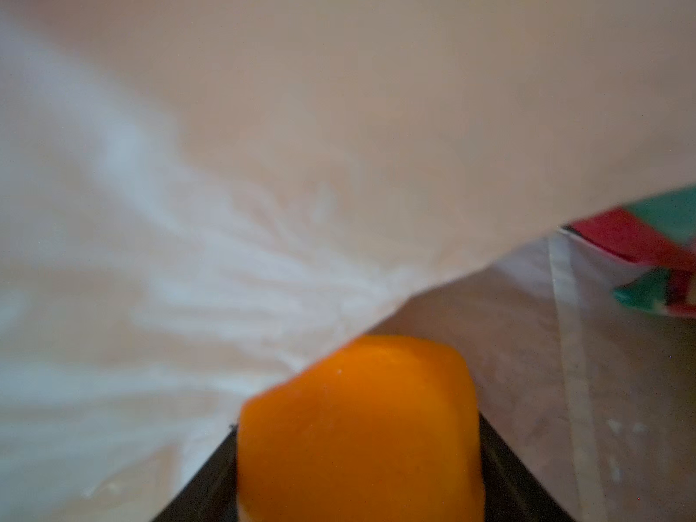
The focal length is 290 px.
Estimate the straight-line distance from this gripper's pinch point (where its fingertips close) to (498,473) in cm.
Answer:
4.3

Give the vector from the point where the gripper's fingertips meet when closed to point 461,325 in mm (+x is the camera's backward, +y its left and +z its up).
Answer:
(-32, -47, 21)

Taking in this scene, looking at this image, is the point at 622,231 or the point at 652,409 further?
the point at 652,409

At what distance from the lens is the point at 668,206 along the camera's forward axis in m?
0.062

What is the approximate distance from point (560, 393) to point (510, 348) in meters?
0.023

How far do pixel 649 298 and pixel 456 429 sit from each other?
0.095m

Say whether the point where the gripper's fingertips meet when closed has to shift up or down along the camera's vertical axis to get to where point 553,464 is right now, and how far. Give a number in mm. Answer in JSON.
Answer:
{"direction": "down", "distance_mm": 27}

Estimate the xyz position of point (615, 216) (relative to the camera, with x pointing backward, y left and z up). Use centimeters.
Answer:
(-7.2, -7.0, 1.1)

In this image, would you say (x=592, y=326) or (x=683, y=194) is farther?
(x=592, y=326)

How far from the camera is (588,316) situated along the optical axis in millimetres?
114

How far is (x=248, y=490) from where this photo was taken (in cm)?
7.1

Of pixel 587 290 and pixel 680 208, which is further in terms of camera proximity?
pixel 587 290

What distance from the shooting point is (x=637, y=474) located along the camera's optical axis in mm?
103

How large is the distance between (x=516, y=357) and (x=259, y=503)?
0.105 meters

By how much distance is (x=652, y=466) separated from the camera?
102 millimetres

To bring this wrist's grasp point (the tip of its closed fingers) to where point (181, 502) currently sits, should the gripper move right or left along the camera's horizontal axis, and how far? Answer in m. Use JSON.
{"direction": "left", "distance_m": 0.037}

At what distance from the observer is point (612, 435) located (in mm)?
108

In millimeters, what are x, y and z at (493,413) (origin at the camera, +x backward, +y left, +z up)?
(-121, -61, -59)

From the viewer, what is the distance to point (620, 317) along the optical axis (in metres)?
0.111

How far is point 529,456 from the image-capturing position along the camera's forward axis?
0.376 feet

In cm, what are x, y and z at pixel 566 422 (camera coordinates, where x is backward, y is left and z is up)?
(-11.2, -8.6, -5.9)

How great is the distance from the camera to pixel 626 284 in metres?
0.112

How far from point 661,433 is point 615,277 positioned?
0.054 meters

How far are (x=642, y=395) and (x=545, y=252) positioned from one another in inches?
2.33
